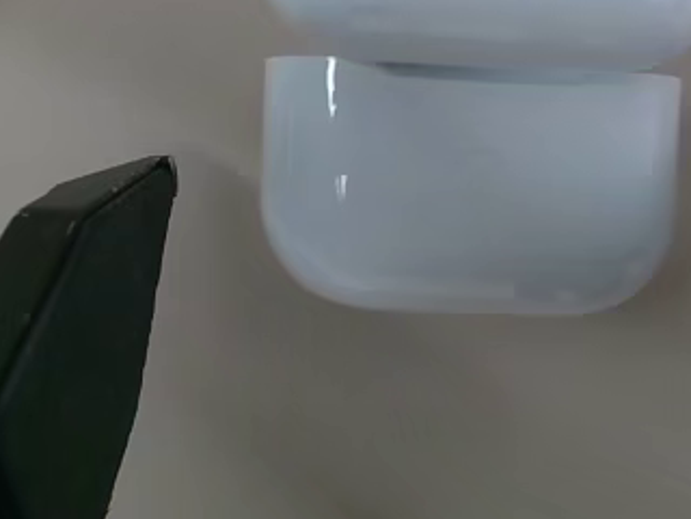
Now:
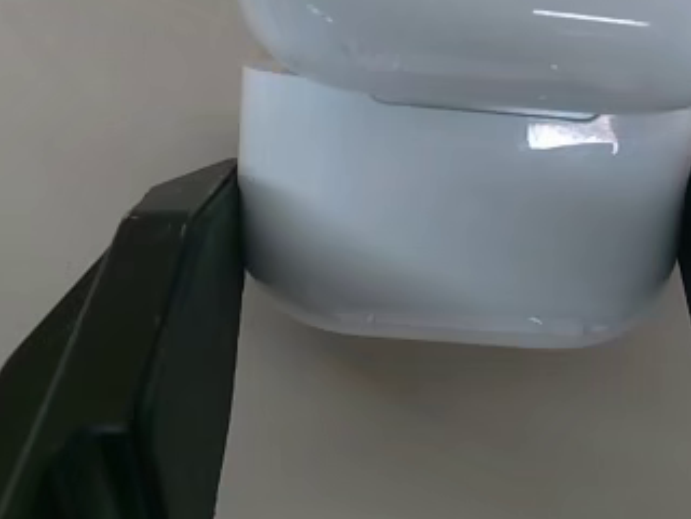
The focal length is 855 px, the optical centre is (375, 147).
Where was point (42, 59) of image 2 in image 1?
out of view
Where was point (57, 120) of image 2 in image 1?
out of view
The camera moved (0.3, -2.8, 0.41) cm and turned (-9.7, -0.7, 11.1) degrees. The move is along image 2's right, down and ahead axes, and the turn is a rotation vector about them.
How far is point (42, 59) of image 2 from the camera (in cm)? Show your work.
In image 1: out of view, so can't triangulate
Depth ≈ 9.8 cm
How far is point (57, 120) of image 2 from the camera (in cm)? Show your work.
In image 1: out of view, so can't triangulate
Depth ≈ 9.8 cm
